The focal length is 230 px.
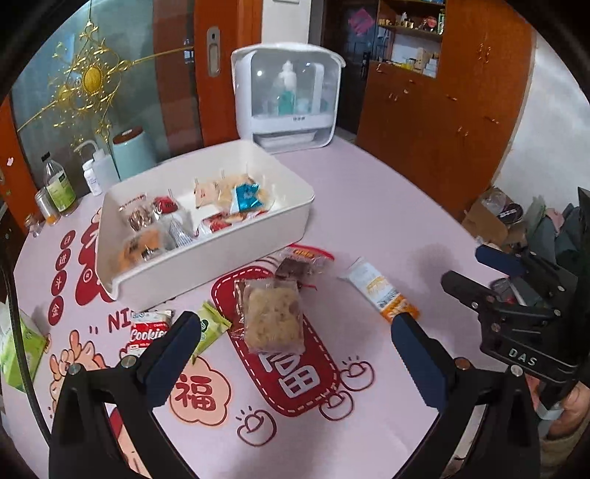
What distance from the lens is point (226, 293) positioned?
0.294 meters

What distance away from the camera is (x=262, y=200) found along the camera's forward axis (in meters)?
0.386

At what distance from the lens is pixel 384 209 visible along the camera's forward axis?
43.4cm

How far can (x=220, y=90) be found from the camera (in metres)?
0.509

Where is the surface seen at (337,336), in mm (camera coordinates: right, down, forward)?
(54, 107, 263)

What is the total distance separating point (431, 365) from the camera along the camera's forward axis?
64 millimetres

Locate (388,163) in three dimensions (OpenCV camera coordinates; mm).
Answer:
(902, -813, 1904)

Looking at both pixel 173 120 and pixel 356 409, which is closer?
pixel 356 409

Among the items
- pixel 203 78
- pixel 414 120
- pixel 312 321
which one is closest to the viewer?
pixel 312 321

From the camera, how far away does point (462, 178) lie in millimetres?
1277

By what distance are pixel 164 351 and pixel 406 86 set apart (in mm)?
2116

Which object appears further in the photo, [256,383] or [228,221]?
[228,221]

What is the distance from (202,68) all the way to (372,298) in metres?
0.682

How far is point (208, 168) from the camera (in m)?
0.419

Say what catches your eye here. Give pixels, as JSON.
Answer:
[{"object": "clear-wrapped oat cake", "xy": [273, 318]}]

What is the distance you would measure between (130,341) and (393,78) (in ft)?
7.359

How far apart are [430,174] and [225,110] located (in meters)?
1.663

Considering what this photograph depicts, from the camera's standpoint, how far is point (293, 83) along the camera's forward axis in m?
0.459
